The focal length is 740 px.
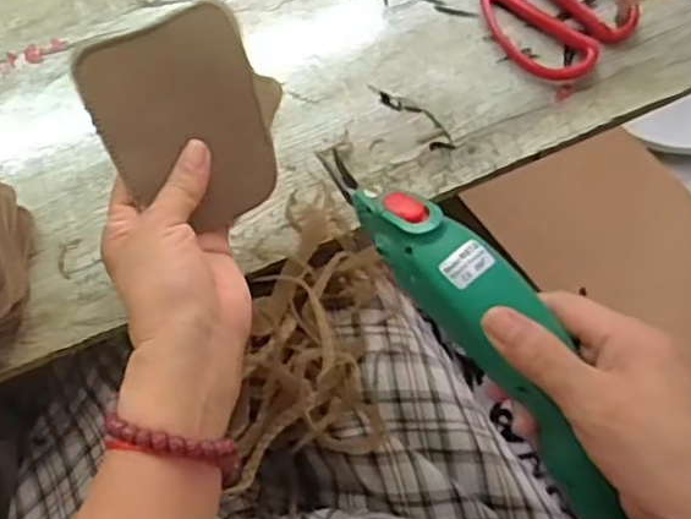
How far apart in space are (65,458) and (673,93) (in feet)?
1.586

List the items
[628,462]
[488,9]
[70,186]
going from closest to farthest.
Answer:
[628,462] → [70,186] → [488,9]

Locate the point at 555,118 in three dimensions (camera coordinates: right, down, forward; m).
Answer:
(0.140, -0.101, 0.545)

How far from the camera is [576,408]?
354mm

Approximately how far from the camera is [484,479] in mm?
475

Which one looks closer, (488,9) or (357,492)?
(357,492)

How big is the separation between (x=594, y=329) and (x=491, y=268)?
0.053 m

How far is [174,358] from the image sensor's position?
0.336 m

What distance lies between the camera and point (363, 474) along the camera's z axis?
0.469 m

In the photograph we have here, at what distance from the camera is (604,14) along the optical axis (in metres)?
0.577

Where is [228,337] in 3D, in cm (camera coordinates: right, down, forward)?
(-5.9, 3.7, 36.0)

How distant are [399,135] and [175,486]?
288 millimetres

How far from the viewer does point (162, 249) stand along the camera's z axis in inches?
13.82

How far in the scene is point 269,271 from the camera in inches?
18.78

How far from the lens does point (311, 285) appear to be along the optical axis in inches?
18.55

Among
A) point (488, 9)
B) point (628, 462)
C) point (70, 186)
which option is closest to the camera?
point (628, 462)

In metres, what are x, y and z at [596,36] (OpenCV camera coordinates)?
(0.176, -0.165, 0.567)

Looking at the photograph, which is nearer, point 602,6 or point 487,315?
point 487,315

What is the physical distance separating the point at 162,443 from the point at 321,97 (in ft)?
0.936

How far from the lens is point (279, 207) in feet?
1.609

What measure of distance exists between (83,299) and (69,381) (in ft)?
0.257
